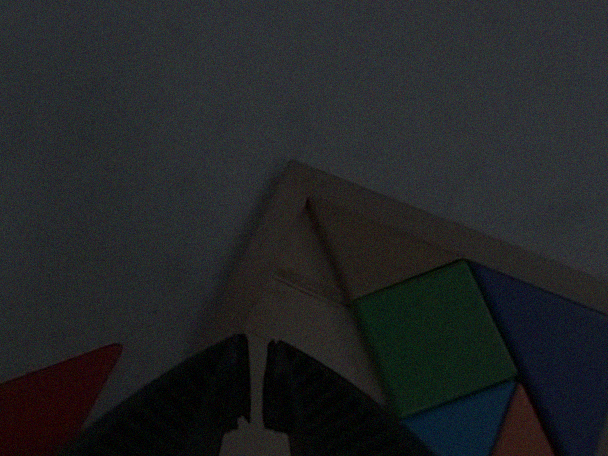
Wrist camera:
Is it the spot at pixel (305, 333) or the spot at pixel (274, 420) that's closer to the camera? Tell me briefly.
The spot at pixel (274, 420) is nearer the lens.
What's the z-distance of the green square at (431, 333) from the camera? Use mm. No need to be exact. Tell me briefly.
The camera is 159 mm from the green square at (431, 333).
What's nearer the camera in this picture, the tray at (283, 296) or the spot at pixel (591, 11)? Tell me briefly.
The tray at (283, 296) is closest.
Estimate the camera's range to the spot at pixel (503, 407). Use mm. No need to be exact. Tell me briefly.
It's roughly 153 mm from the lens.
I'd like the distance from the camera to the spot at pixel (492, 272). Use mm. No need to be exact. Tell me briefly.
Looks like 165 mm.
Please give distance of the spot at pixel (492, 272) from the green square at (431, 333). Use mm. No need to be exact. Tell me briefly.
Somewhere around 25 mm.
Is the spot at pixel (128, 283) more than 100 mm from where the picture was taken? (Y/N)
Y.
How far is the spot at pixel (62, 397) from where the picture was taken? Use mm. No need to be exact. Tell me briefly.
Estimated at 160 mm.
